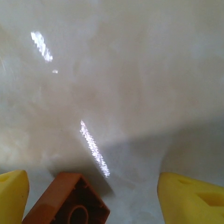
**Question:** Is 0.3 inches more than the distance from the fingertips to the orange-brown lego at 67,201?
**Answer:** No.

